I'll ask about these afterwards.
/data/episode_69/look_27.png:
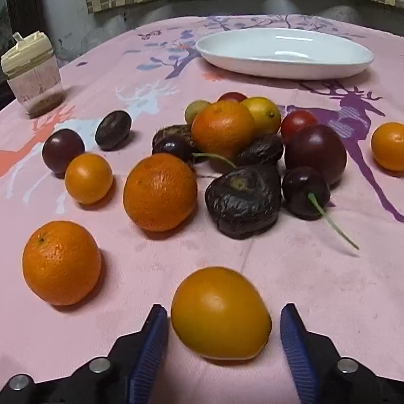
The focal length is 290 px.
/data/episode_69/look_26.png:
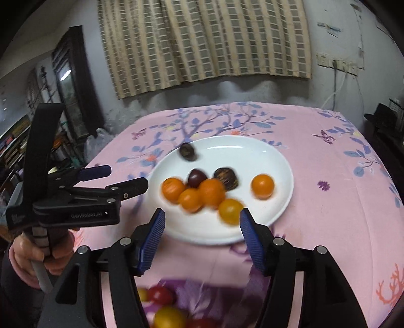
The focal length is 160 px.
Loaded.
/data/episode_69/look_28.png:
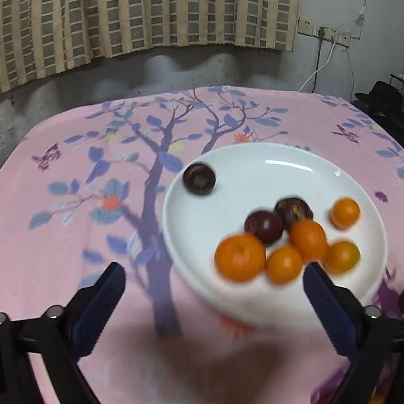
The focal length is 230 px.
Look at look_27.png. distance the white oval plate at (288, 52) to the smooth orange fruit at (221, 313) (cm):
43.7
